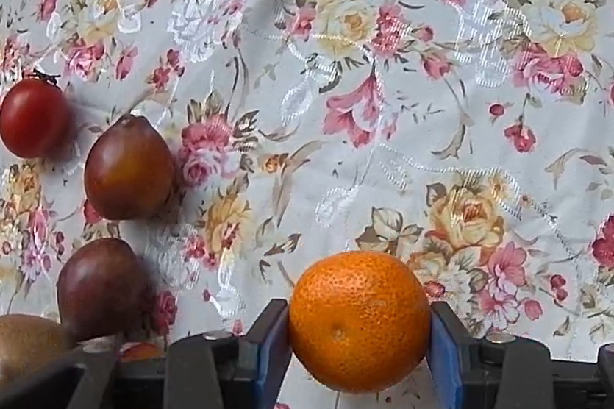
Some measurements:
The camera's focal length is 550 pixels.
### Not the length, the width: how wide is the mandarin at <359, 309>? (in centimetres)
Close to 3.3 centimetres.

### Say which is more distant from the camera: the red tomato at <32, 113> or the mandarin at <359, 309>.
The red tomato is the more distant one.

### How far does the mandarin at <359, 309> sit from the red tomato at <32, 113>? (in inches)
It's about 6.6 inches.

